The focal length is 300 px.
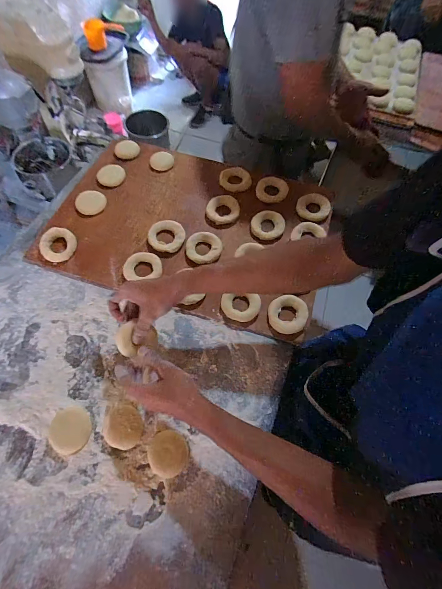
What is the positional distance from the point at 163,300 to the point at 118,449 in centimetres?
25.8

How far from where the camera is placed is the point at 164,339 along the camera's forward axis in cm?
58.5

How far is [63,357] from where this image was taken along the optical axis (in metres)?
0.566

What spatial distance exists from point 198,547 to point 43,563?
21.9 cm

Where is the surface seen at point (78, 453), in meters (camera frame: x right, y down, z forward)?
(-0.230, 0.257, 0.492)

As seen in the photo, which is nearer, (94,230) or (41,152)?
(94,230)

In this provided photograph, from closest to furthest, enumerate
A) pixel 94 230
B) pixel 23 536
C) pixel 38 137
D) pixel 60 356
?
pixel 23 536 → pixel 60 356 → pixel 94 230 → pixel 38 137

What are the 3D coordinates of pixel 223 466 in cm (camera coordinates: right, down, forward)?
(0.5, 28.1, 49.7)

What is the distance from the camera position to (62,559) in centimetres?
43.5

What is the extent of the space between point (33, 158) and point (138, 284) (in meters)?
1.804

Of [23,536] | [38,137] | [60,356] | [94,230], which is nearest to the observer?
[23,536]

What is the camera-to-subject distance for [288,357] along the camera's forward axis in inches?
22.37

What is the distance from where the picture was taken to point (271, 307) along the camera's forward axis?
0.605 meters

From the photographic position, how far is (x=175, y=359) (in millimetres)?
567

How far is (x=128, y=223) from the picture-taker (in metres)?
0.735

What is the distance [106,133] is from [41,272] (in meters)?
2.071

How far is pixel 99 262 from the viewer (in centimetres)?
65.8

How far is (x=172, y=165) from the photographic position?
2.610 feet

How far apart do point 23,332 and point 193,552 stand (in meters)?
0.475

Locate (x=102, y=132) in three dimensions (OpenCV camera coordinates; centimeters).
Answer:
(-87.9, -120.8, 226.9)

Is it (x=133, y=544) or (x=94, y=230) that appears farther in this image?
(x=94, y=230)

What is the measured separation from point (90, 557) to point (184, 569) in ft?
0.452

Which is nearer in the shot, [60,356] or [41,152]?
[60,356]
